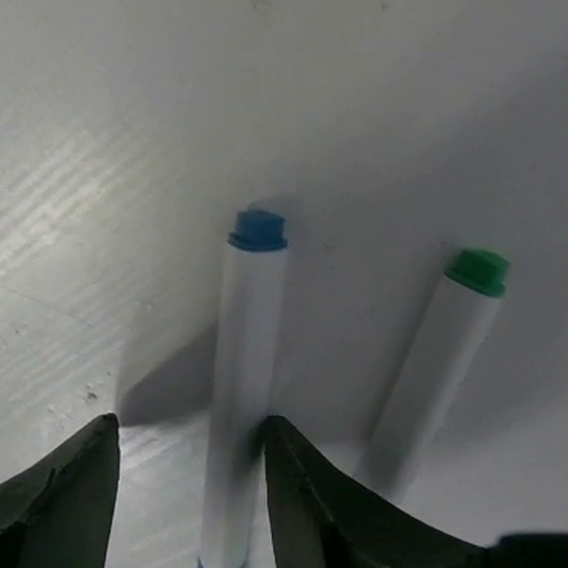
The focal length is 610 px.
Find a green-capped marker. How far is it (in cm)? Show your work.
Location: (438, 370)
Endpoints: (404, 359), (460, 385)
Size in pixels = sqrt((460 - 404)**2 + (385 - 359)**2) = 62 px
Real size ~ 1.5 cm
Depth = focal length * real size / size in pixels = 610 * 1.5 / 62 = 14.8 cm
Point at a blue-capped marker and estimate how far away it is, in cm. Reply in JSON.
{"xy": [238, 404], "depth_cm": 14.0}
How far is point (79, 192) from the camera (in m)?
0.132
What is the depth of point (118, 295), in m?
0.140
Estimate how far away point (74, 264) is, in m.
0.138
